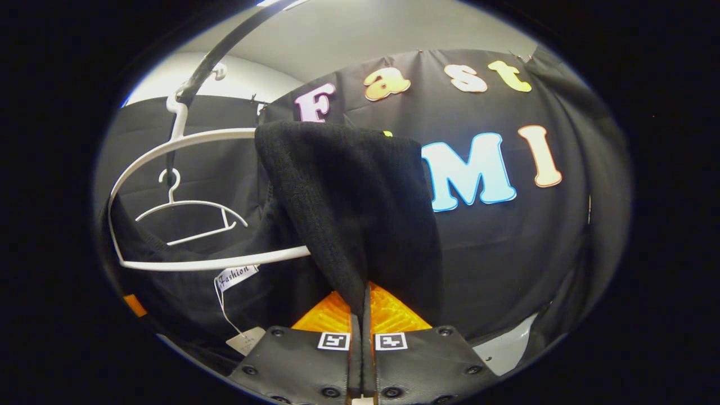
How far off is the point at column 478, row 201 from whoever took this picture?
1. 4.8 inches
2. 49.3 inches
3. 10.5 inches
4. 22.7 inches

4

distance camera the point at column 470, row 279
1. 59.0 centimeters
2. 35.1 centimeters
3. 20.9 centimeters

1

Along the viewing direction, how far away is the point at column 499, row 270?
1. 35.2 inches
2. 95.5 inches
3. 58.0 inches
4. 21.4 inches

4

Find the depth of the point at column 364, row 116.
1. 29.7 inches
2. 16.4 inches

1

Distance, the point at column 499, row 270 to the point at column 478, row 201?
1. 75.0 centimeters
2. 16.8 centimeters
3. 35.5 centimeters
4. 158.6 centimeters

3

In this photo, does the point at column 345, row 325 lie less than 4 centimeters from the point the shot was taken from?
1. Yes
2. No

2

